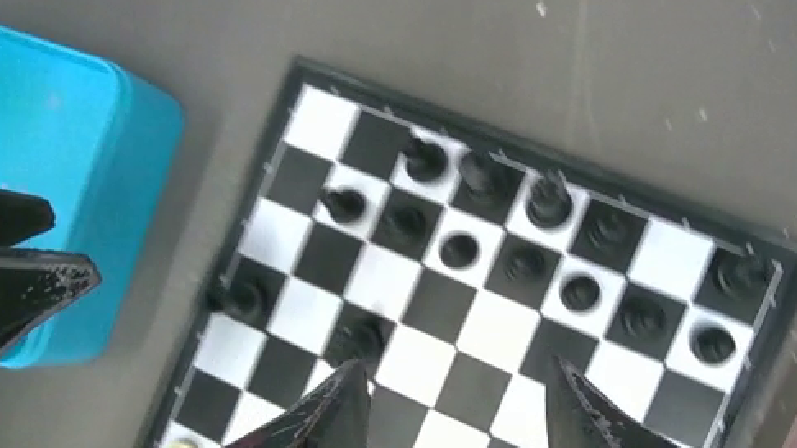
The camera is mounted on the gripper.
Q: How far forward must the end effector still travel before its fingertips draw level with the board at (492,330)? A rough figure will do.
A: 5 in
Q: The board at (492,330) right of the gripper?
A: yes
